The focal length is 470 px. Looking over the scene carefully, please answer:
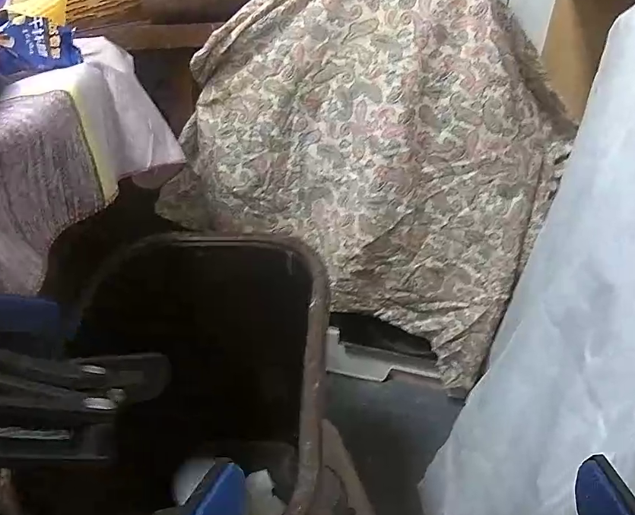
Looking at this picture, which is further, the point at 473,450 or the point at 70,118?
the point at 473,450

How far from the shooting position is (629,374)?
0.207 m

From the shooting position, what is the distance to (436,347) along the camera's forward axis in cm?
77.7

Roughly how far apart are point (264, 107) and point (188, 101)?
162 millimetres

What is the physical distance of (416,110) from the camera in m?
0.596

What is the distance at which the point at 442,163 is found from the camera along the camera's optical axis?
639mm

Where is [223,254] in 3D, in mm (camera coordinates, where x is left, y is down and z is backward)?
(87, -4, -425)

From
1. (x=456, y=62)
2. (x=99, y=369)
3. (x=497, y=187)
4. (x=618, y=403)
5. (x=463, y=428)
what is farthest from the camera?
(x=497, y=187)

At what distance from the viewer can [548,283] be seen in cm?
30.8

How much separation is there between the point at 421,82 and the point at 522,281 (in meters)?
0.316

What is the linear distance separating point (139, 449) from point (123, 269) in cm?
18.7

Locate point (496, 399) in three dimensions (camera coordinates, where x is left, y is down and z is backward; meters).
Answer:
(-0.151, 0.120, -0.365)

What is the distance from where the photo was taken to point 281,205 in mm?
739

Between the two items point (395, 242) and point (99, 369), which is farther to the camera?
point (395, 242)

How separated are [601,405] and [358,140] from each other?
0.489 m

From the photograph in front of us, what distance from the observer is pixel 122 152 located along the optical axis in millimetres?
371

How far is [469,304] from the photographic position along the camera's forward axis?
2.345 feet

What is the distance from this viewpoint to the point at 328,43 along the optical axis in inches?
23.05

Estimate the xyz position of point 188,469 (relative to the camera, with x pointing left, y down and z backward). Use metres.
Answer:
(0.170, 0.251, -0.523)

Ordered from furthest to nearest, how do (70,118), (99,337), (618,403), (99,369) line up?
(99,337) > (70,118) > (618,403) > (99,369)

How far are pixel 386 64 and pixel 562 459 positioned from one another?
51.1 centimetres

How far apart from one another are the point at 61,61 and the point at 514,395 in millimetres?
464

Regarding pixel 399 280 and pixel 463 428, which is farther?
pixel 399 280
